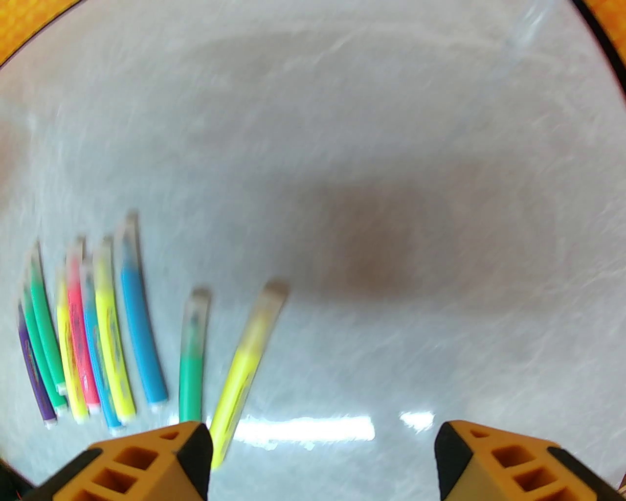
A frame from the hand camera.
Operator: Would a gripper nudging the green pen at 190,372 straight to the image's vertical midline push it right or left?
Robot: Right.
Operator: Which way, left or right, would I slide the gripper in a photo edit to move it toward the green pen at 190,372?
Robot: Left.
